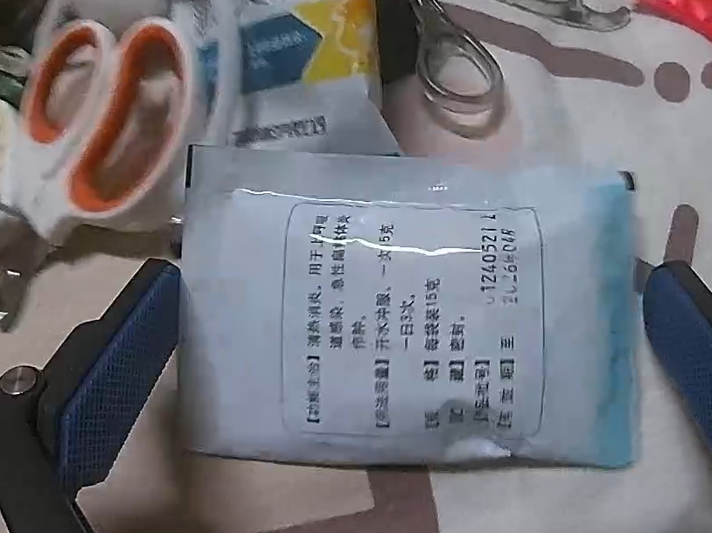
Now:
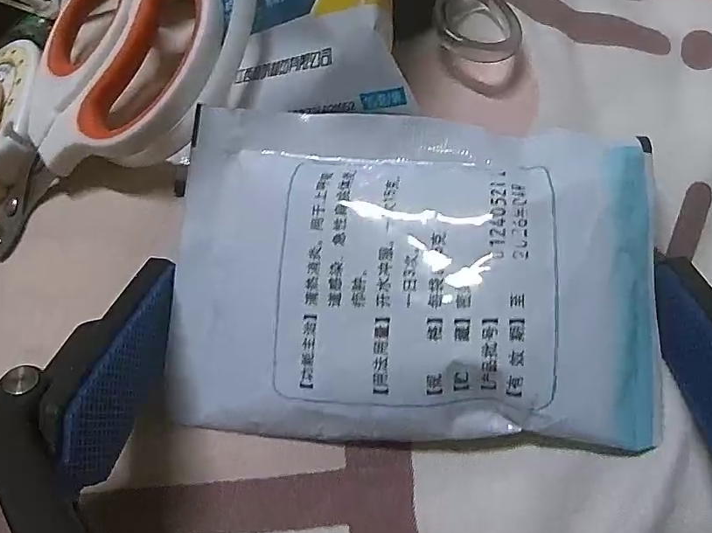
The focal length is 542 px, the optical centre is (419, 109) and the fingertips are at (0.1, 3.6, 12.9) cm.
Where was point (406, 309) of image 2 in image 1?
[404, 352]
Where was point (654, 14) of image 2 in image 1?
[627, 45]
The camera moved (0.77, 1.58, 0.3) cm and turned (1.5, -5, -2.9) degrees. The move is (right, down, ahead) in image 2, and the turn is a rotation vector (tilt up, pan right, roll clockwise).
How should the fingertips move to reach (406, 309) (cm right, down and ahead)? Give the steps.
In image 1: (404, 352)
Lens distortion: too large to triangulate
Depth ≈ 8.5 cm
Right of the camera ≈ -0.2 cm
Down from the camera ≈ 3.3 cm
From the fingertips = (right, down, depth) − fingertips = (-0.2, 3.3, 8.5) − (0.1, 3.6, 12.9) = (-0.3, -0.3, -4.4) cm
Would the fingertips close on that exact spot? maybe
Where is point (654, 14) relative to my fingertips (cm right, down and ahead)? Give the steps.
In image 1: (627, 45)
Lens distortion: too large to triangulate
Depth ≈ 13.7 cm
Right of the camera ≈ 6.5 cm
Down from the camera ≈ -2.6 cm
From the fingertips = (right, down, depth) − fingertips = (6.5, -2.6, 13.7) − (0.1, 3.6, 12.9) = (6.4, -6.2, 0.8) cm
Would the fingertips close on that exact spot? no
